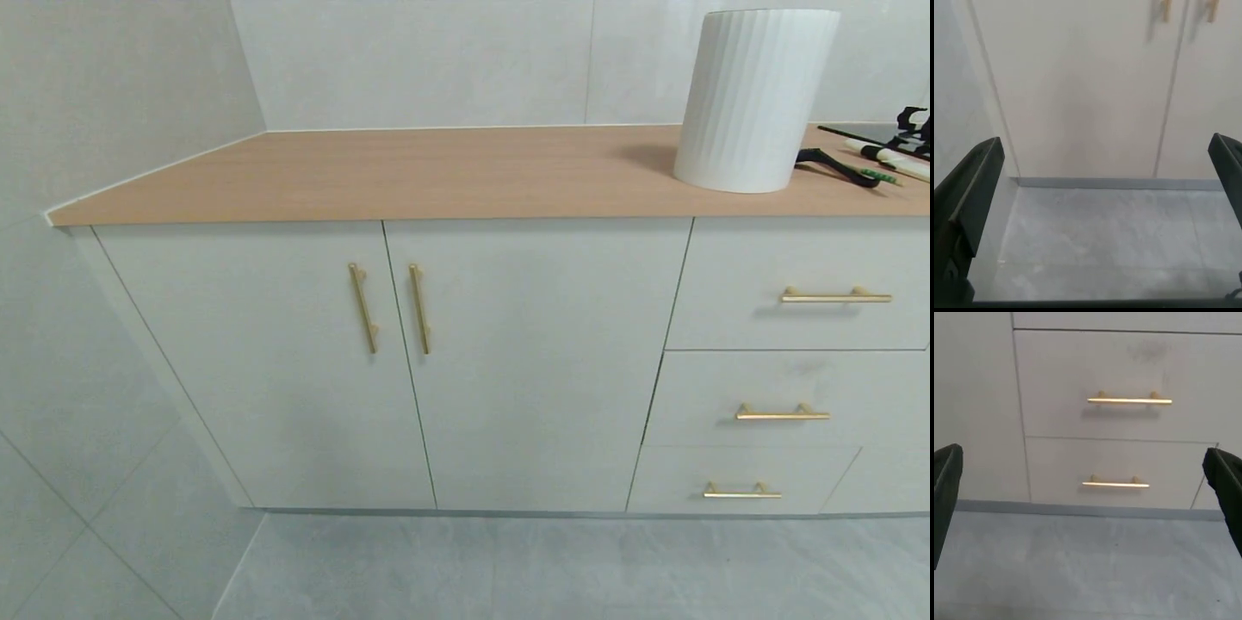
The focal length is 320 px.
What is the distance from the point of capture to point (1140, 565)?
758mm

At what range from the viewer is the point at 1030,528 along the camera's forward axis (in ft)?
2.638

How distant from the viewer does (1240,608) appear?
0.730m

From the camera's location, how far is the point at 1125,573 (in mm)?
744

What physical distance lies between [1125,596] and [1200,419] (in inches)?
16.12

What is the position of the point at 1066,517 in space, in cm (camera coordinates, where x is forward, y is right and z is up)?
(83.0, -5.6, -13.3)

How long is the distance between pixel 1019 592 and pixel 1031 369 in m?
0.472

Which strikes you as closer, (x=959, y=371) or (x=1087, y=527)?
(x=959, y=371)

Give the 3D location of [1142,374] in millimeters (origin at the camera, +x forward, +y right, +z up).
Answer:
(579, 95, 164)

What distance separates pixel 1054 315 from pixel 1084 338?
6.0 centimetres

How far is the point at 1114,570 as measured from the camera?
2.444 feet

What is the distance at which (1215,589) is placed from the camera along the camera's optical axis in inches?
29.48

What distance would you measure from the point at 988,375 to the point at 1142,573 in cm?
54.3

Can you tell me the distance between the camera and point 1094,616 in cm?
69.0

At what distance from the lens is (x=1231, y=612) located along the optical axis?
0.724m

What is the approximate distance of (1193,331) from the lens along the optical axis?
0.528 m

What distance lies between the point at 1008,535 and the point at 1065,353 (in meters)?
0.468

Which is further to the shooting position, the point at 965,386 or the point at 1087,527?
the point at 1087,527

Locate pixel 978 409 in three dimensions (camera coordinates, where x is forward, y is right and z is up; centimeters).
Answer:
(61.8, -21.7, 11.2)

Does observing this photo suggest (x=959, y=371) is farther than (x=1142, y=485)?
No

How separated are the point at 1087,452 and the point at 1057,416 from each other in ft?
0.385
